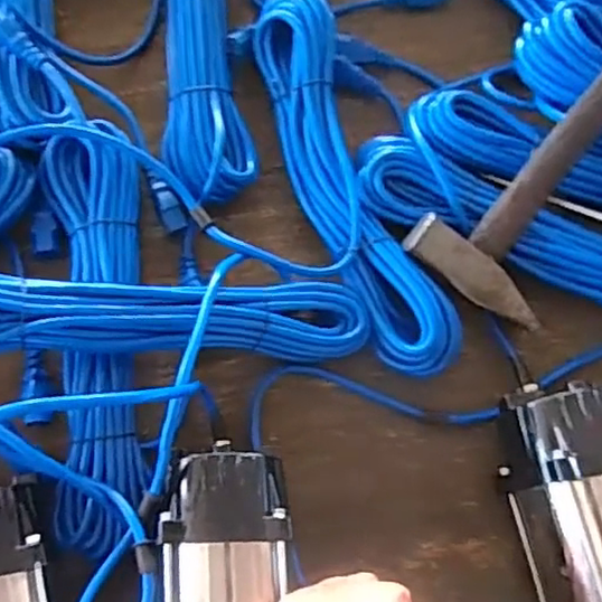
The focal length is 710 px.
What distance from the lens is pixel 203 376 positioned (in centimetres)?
54.4

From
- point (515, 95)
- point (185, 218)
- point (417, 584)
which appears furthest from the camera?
point (515, 95)

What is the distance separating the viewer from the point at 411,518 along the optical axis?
55.6cm

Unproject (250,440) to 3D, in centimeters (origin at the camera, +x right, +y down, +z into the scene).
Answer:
(-4.1, 11.0, 55.3)

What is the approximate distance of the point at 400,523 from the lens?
554 mm

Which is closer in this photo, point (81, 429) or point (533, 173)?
point (81, 429)

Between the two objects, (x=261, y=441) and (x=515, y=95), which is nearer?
(x=261, y=441)

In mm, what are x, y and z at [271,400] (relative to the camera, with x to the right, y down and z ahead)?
(-25, 80, 568)

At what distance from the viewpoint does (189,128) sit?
0.602 metres

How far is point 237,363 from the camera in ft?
1.820

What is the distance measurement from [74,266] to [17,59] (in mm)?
186

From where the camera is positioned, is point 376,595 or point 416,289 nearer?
point 376,595

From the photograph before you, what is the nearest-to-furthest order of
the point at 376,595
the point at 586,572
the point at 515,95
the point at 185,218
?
the point at 376,595, the point at 586,572, the point at 185,218, the point at 515,95

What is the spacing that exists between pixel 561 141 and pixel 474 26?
8.30 inches

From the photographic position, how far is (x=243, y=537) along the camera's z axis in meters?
0.442

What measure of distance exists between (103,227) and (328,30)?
0.261m

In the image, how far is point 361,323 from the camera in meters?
0.569

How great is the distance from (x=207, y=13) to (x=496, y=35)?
0.279 m

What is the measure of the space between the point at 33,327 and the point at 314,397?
23.1 cm

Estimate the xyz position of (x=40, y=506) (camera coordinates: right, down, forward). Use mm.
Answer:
(-186, 148, 481)

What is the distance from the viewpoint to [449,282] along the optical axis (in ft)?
1.897

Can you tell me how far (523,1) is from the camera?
707 millimetres

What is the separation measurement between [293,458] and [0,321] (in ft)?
0.815
